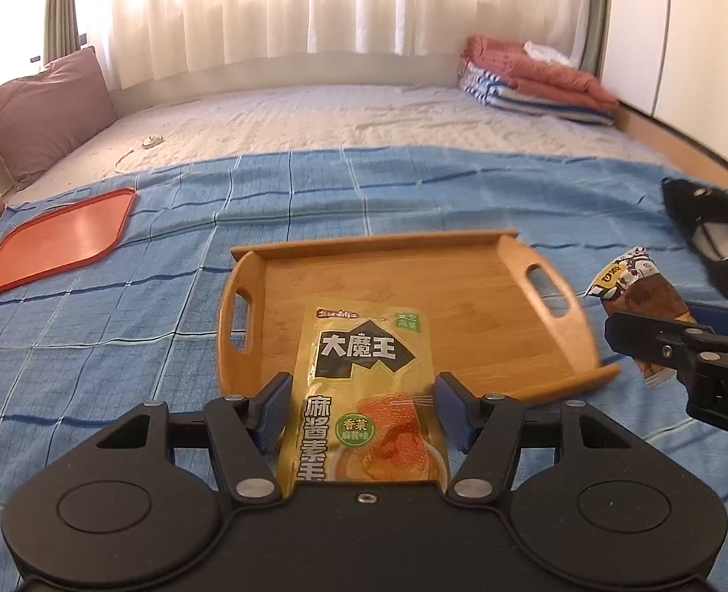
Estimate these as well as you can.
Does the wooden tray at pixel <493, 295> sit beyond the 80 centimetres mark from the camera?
No.
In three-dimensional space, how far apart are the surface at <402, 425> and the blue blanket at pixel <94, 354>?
About 35.8 centimetres.
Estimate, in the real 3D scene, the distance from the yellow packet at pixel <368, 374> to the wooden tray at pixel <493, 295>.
About 29.1 centimetres.
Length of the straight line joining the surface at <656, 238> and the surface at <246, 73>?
About 146.6 centimetres.
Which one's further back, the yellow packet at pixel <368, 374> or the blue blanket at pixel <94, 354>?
The blue blanket.
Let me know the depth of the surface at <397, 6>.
About 110.0 centimetres.
